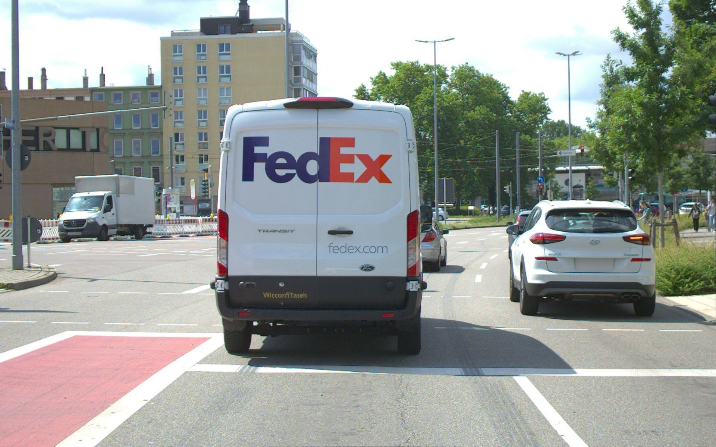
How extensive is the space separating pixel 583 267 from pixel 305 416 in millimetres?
8635

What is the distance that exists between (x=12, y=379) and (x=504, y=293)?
13.0 m

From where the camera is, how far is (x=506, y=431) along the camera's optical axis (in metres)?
8.71

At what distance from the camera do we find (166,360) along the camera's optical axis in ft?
40.6

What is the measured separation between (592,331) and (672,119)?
12.8 meters

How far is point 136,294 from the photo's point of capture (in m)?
21.8

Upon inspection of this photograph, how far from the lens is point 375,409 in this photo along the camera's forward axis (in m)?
9.49

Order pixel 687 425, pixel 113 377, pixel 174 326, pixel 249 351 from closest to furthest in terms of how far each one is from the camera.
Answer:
pixel 687 425 → pixel 113 377 → pixel 249 351 → pixel 174 326

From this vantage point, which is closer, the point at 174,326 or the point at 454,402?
the point at 454,402

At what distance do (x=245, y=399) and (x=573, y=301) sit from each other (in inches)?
333

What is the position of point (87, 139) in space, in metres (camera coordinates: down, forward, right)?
(-4.48, 72.28, -15.16)

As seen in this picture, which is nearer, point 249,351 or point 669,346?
point 249,351

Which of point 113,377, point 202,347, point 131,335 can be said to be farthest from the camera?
point 131,335

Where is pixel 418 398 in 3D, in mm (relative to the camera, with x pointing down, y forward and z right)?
(1414, 10150, 497)

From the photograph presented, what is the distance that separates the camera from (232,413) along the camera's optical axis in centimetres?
939

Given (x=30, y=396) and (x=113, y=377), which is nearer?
(x=30, y=396)

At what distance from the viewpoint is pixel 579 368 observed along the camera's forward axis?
1197 cm

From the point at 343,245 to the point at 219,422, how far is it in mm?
3003

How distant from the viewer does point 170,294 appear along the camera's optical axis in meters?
21.9

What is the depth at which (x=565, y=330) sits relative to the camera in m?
15.8

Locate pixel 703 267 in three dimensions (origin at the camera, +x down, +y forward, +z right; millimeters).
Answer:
(824, 21928, 5970)

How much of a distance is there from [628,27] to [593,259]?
11.6 m

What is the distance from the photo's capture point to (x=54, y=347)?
1341 cm
